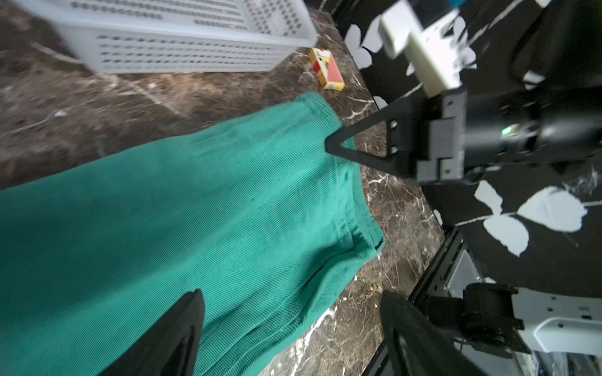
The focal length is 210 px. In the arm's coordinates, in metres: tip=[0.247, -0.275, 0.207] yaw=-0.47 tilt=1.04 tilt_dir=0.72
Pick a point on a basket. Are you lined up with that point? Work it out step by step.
Basket: at (183, 55)
Going straight down, the gripper lands at: (218, 298)
Gap right in the image ≈ -0.089 m
Gap up in the image ≈ 0.263 m
Image right, in the arm's axes = (cos(yaw), sin(yaw)) = (cos(-0.47), sin(-0.47)) = (0.892, -0.453)
Image up, in the arm's axes = (-sin(yaw), cos(yaw)) = (0.453, 0.892)
Move = gap right · image right + gap up · image up = -0.089 · (0.892, -0.453) + 0.263 · (0.453, 0.892) = (0.040, 0.275) m
Target = tip + move = (0.247, -0.275) + (0.040, 0.275) = (0.287, 0.000) m
Length of the move = √(0.040² + 0.275²) = 0.278 m
Lined up (within 0.02 m)? 0.278 ≥ 0.02, so no
